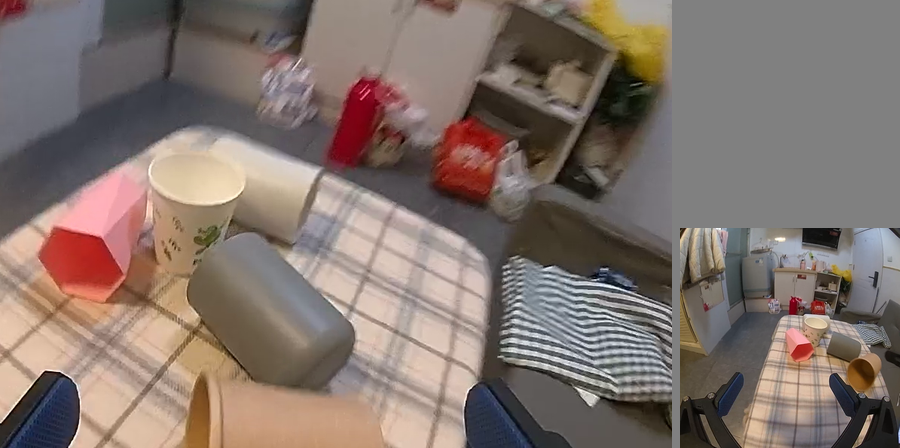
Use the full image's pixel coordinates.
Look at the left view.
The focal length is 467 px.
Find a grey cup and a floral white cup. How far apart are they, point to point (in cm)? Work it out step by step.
Grey cup: at (271, 310), depth ≈ 27.6 cm
Floral white cup: at (195, 213), depth ≈ 31.8 cm
Offset across the image ≈ 8.1 cm
Depth offset = 31.8 - 27.6 = 4.2 cm
Total distance = √(offset across the image² + depth offset²) = √(8.1² + 4.2²) = 9.1 cm
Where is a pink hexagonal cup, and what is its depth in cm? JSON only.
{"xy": [93, 239], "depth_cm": 29.3}
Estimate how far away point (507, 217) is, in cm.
163.8
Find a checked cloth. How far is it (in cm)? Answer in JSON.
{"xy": [604, 333], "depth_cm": 67.7}
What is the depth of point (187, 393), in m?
0.286
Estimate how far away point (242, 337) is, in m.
0.284
